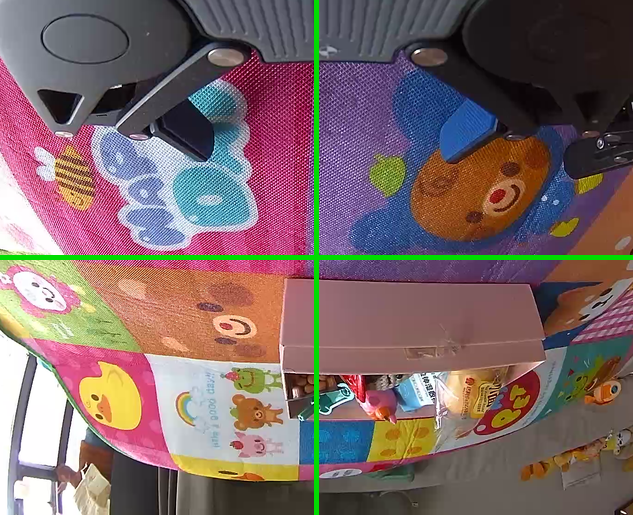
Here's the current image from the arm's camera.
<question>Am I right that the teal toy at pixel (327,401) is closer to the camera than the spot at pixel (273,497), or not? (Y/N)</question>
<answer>Y</answer>
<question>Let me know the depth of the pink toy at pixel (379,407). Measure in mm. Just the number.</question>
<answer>308</answer>
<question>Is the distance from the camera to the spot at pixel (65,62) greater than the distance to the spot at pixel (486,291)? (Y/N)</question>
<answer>N</answer>
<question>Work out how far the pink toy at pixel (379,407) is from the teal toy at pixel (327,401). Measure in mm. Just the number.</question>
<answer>51</answer>
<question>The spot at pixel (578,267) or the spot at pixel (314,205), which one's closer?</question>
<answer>spot at pixel (314,205)</answer>
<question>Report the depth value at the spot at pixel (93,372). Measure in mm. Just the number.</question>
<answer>404</answer>
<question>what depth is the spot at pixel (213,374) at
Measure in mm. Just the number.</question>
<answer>407</answer>
